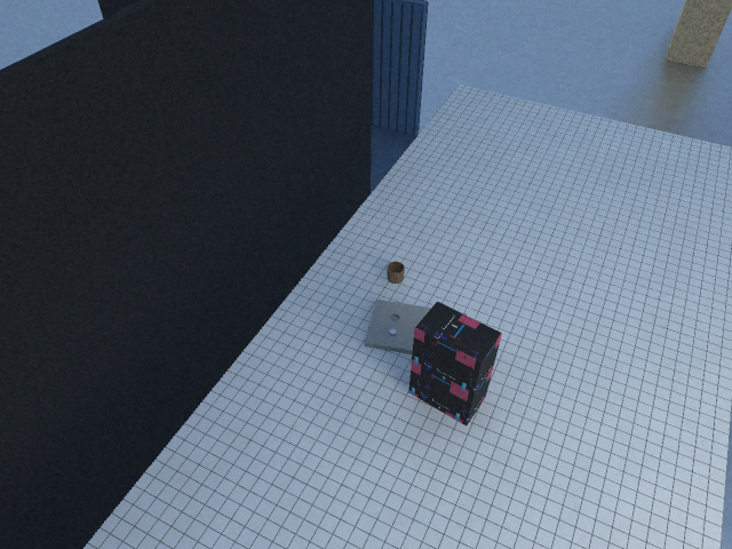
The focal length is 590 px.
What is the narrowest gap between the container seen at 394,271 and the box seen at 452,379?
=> around 7.5 inches
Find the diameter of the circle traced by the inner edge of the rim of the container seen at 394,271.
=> around 1.1 inches
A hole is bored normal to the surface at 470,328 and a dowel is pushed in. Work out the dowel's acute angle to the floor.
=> around 90 deg
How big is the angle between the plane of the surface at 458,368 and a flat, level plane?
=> around 90 deg
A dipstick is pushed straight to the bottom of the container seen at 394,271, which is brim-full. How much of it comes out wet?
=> around 0.9 inches
